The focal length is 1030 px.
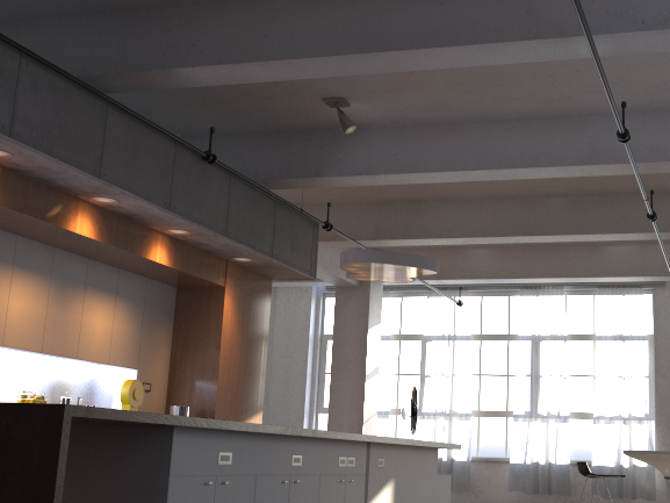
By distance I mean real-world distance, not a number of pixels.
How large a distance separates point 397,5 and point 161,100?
3459mm

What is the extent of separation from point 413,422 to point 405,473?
6.74m

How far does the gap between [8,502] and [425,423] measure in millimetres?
13855

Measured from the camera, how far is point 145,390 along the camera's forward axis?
1025cm

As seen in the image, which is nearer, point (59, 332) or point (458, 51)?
point (458, 51)

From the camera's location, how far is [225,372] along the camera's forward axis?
34.8ft

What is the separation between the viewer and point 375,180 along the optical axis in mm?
10195

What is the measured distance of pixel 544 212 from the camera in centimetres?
1225

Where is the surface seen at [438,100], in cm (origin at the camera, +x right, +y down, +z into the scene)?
(94, -137, 925)

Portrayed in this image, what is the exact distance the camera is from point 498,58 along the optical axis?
22.7 ft

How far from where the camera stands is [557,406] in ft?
56.3

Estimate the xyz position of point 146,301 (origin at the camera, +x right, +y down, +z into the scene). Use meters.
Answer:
(-1.83, 0.48, 10.32)

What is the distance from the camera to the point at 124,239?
9.00m

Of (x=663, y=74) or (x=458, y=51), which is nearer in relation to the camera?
(x=458, y=51)

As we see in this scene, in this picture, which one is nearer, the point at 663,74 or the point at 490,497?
the point at 663,74

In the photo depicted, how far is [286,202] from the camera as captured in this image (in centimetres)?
1063

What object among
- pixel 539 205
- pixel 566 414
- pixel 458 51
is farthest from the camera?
pixel 566 414

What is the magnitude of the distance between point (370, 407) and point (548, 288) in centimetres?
406

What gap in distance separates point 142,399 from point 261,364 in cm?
187

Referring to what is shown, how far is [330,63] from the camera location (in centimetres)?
721

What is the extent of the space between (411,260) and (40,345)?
11.6 feet

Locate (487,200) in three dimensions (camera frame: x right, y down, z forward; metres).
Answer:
(1.87, -0.63, 12.55)

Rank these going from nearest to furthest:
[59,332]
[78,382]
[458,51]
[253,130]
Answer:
[458,51], [59,332], [78,382], [253,130]
